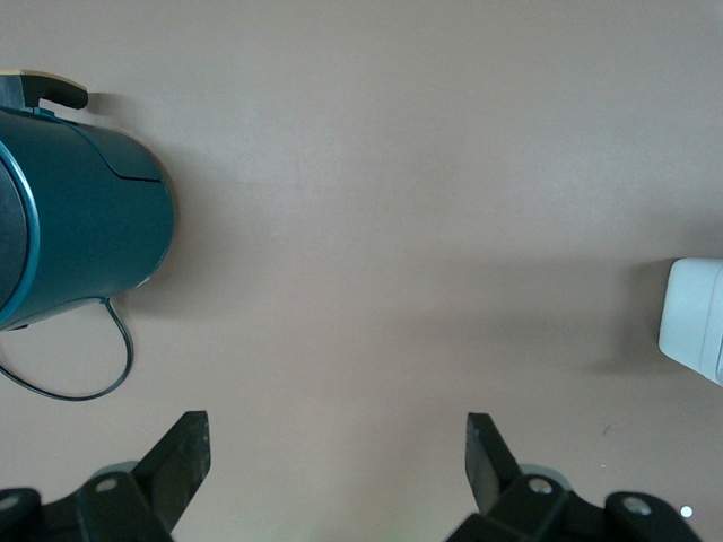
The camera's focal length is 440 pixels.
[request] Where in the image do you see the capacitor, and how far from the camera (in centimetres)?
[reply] I can't tell, because I don't see any capacitor.
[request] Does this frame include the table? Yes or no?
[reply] Yes
